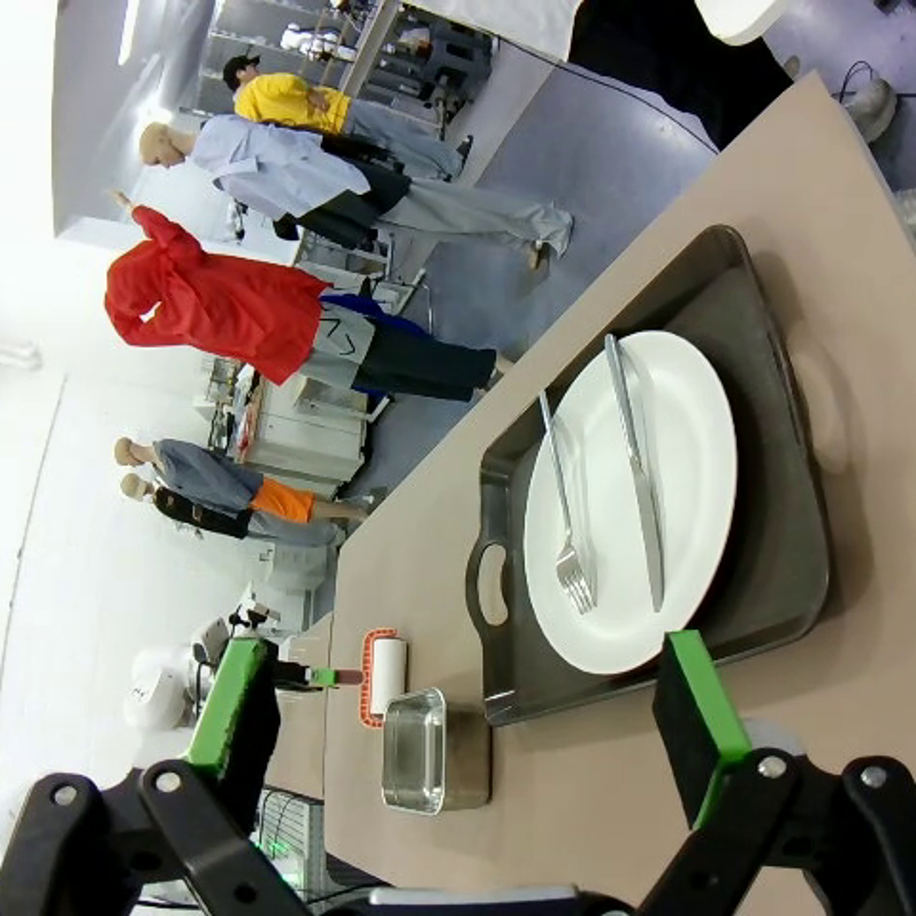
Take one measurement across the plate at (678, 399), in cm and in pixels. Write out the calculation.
True size ≈ 25.5 cm
Edge pixels: (593, 673), (666, 333)
Size in the image = sqrt((666 - 593)^2 + (673 - 333)^2) = 348 px
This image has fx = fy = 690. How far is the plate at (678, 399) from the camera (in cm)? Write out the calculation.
Distance = focal length * true size / size in the image = 690 * 25.5 / 348 = 50.6 cm
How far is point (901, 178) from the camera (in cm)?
118.0
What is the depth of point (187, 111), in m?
5.15
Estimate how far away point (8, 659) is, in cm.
393.2
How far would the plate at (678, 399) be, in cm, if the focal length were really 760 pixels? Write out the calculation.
Distance = focal length * true size / size in the image = 760 * 25.5 / 348 = 55.7 cm
